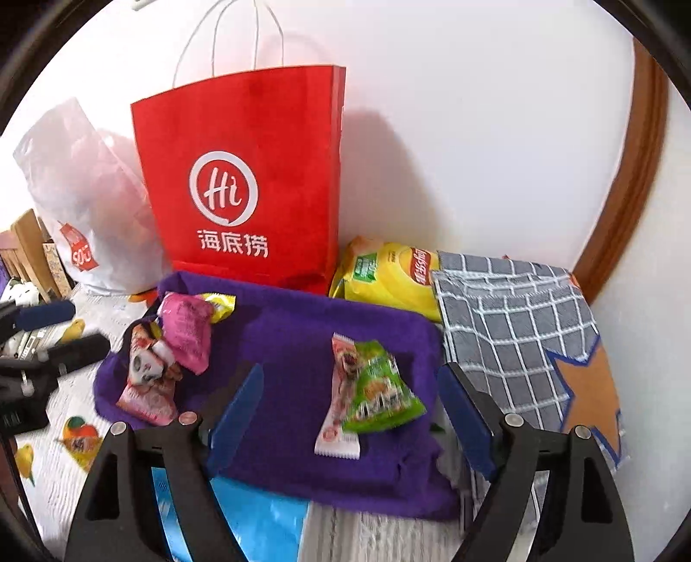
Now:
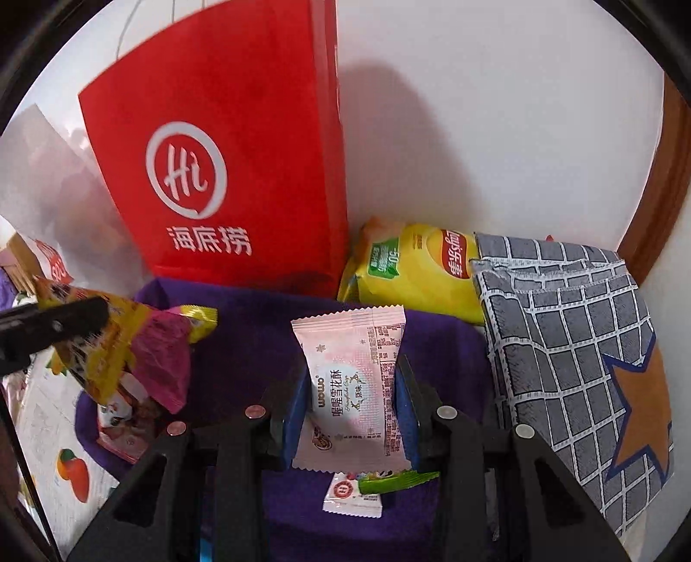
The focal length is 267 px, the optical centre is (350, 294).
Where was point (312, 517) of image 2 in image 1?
[303, 457]
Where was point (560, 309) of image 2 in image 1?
[506, 312]
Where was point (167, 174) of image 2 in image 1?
[208, 189]
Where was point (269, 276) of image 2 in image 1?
[278, 274]
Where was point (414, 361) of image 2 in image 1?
[385, 343]
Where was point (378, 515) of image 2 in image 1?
[357, 457]
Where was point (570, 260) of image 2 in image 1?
[518, 274]
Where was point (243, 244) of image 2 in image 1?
[261, 249]
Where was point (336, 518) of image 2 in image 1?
[322, 460]
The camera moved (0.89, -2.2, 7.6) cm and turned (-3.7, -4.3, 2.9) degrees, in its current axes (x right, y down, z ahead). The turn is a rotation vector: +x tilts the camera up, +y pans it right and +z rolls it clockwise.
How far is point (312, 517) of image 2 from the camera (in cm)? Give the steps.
Same point in image 1: (303, 457)
Lens distortion: too large to triangulate
Estimated depth: about 13.5 cm
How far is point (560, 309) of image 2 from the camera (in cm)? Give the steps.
Same point in image 1: (506, 312)
Lens distortion: too large to triangulate
Estimated depth: about 20.8 cm
